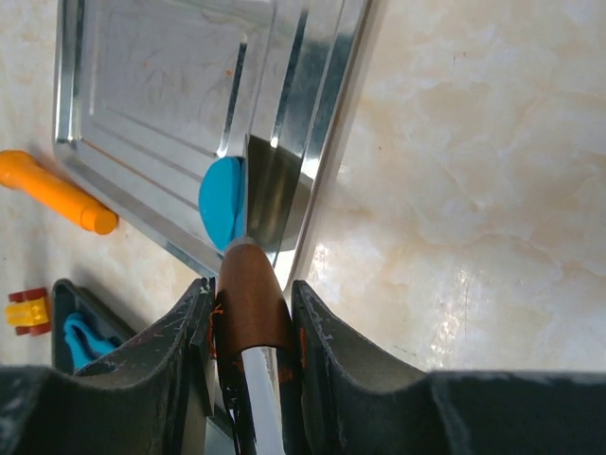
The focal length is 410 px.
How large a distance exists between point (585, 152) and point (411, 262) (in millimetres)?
86

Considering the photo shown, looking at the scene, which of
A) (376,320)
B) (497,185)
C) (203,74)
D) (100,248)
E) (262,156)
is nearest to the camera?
(497,185)

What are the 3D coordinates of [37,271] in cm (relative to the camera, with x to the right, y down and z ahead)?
(-37.1, 6.1, 53.7)

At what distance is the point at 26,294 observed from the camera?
0.506 meters

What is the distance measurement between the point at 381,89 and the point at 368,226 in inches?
2.81

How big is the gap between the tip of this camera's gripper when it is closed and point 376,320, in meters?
0.107

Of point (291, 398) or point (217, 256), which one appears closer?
point (291, 398)

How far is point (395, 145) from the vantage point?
0.698ft

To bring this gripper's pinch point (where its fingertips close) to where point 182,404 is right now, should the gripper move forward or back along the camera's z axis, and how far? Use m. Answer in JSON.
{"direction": "back", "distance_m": 0.078}

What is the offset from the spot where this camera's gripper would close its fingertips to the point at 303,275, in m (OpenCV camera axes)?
(0.017, 0.009, 0.112)

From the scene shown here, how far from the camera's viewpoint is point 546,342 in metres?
0.185

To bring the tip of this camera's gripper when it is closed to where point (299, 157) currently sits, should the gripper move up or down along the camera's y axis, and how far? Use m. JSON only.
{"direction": "up", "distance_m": 0.063}

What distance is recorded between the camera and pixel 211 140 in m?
0.290

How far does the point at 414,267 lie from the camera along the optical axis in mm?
215

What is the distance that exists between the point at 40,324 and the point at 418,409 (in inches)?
23.88

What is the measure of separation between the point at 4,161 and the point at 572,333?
21.70 inches

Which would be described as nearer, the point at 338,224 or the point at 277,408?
the point at 277,408

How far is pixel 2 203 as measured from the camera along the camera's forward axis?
593 mm

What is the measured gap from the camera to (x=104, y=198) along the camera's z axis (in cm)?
38.5

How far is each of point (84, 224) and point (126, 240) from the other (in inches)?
1.70

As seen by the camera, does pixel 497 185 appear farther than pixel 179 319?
Yes

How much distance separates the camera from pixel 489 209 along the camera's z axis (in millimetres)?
191

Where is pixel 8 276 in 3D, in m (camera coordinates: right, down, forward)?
(-0.480, 0.079, 0.621)

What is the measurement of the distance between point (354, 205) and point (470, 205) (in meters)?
0.060

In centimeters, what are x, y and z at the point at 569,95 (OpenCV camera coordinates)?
(10.4, -5.2, 16.9)

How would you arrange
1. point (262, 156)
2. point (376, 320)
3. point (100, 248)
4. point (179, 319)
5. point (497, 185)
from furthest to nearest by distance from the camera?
point (100, 248)
point (262, 156)
point (376, 320)
point (497, 185)
point (179, 319)

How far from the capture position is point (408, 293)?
219mm
